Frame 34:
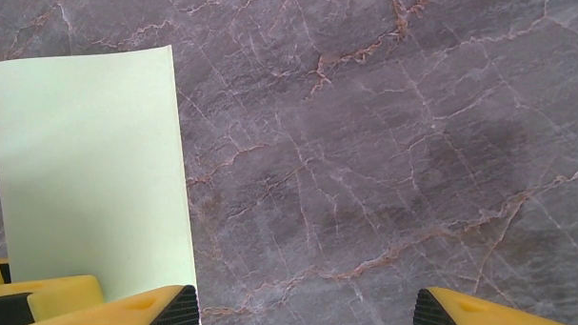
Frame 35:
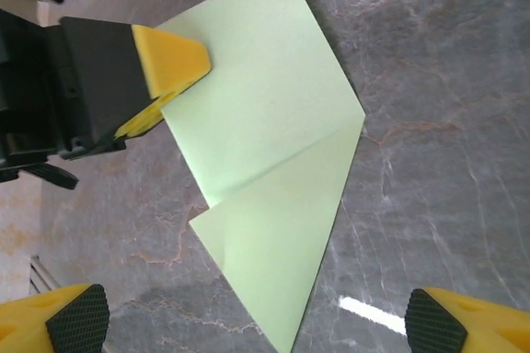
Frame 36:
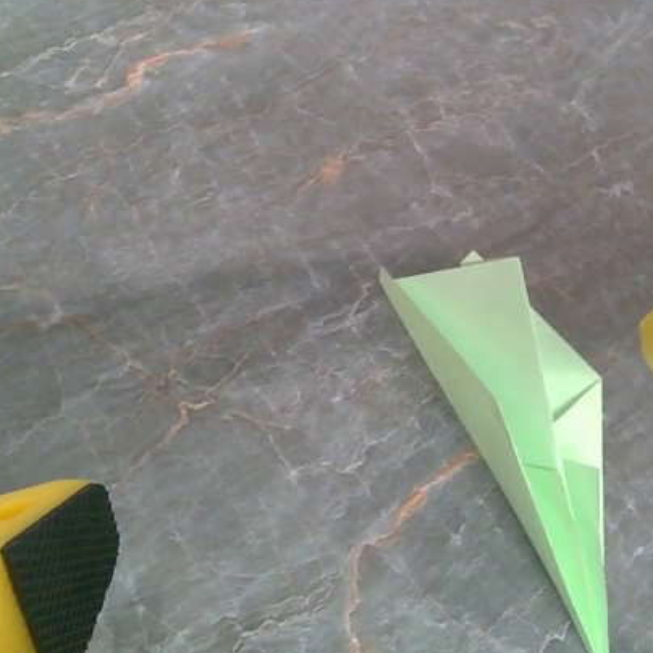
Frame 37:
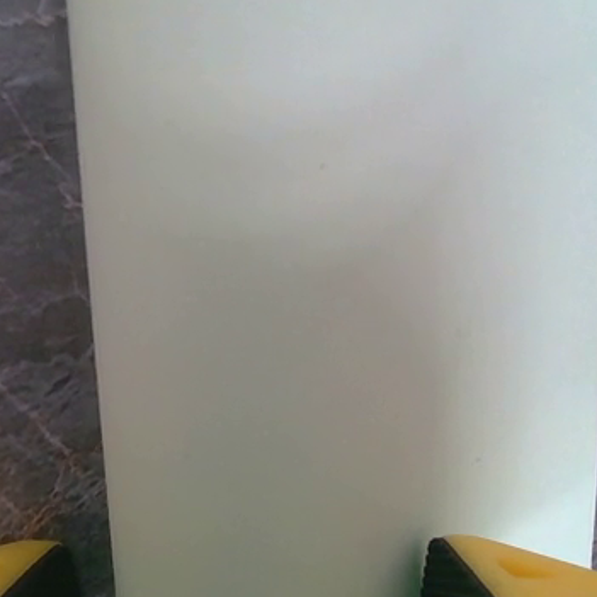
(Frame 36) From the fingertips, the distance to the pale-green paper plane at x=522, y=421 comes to 8 inches.
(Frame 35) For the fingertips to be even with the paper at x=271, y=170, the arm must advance 4 inches.
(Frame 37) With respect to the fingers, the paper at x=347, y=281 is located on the right.
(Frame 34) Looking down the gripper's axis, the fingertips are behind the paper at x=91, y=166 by 3 inches.
